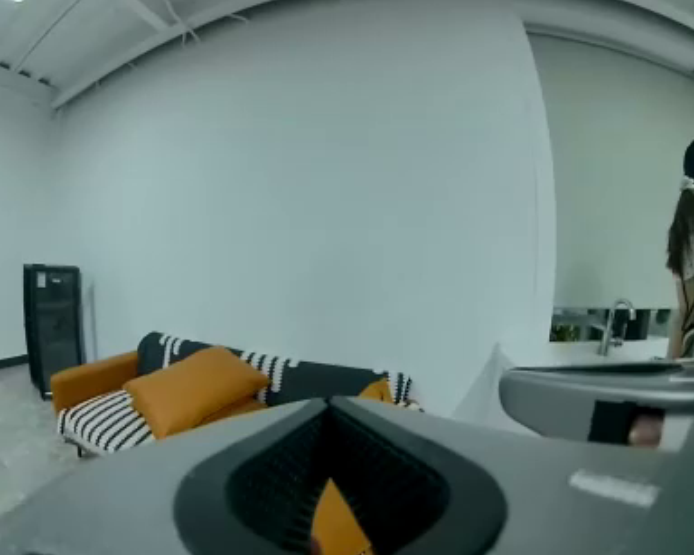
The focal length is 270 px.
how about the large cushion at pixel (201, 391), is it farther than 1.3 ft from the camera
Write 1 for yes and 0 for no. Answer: 1
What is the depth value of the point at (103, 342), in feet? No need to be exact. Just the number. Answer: 5
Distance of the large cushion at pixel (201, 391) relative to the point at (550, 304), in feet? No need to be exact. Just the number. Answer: 5
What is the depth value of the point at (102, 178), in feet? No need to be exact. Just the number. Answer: 5
